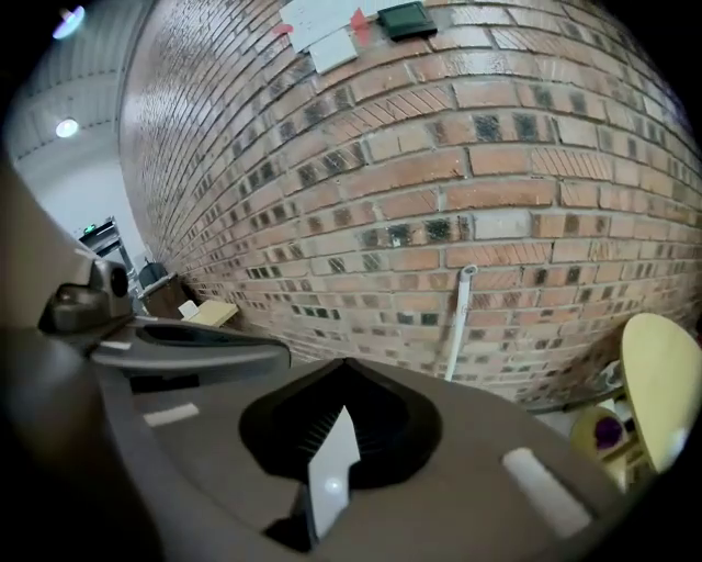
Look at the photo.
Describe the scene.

A fisheye view from a gripper looks toward a large wall of red, tan and dark bricks, with a thin white pole in front of it. Papers and a dark green object are at the top of the wall, and pale yellow furniture is at the right. On the left, the room opens up under a high ceiling with round lights.

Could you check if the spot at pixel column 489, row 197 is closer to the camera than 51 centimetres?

Yes

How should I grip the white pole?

Grip around its narrow shaft, gently.

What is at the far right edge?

It is a pale yellow, rounded flat panel that looks like a tabletop or seat.

